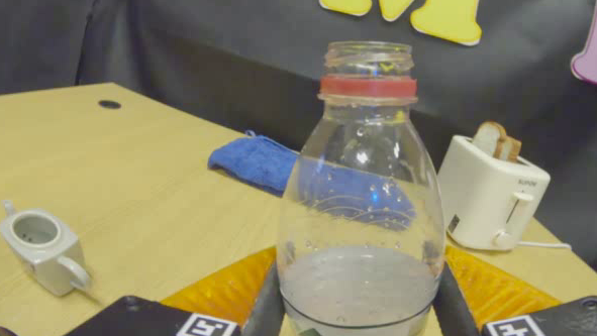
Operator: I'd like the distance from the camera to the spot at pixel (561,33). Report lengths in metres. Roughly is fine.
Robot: 0.45
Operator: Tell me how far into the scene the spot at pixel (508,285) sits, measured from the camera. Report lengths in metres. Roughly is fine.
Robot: 0.09
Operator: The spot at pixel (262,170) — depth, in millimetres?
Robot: 508
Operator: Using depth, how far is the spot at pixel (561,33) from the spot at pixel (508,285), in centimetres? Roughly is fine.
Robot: 69
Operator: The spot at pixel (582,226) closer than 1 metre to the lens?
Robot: yes
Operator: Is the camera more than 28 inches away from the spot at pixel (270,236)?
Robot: no
